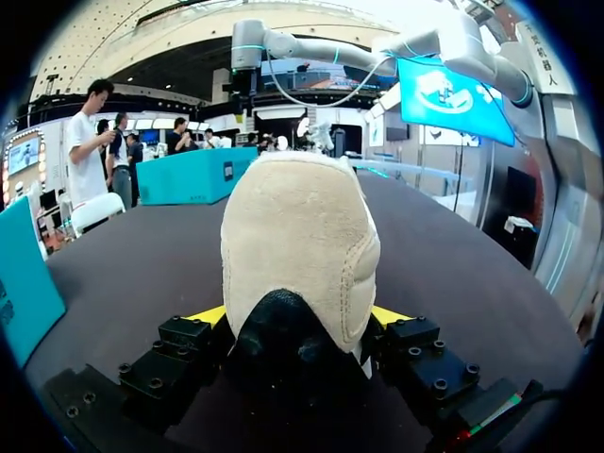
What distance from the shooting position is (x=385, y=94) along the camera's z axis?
4648mm

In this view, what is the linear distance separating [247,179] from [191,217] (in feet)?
1.219

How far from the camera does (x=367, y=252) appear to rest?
0.068 metres

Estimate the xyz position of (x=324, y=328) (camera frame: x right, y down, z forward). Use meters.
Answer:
(0.008, 0.034, 0.063)

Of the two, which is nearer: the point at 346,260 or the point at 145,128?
the point at 346,260

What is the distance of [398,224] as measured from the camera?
34.1 centimetres

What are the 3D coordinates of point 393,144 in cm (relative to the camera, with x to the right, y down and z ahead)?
(287.2, -267.4, 530.2)

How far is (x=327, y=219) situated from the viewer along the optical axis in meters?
0.066

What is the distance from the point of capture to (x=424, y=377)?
0.126 ft

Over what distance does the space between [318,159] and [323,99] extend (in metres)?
7.417

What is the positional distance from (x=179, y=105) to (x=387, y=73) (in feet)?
26.985

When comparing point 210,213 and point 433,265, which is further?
point 210,213

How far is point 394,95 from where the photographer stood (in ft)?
14.043

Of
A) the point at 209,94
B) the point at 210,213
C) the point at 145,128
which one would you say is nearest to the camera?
the point at 210,213

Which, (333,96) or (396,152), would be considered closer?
(396,152)

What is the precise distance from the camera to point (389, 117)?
520.2 cm

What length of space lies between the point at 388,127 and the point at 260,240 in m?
6.875

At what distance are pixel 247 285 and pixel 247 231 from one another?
0.064ft

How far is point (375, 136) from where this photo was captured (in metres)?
5.882

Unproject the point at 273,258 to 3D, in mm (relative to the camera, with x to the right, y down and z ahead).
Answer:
(-9, 9, 67)

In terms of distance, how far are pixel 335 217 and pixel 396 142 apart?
6.438 meters

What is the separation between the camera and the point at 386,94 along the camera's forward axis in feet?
15.128

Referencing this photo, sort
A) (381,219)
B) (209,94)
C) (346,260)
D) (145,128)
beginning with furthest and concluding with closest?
(209,94) > (145,128) > (381,219) > (346,260)
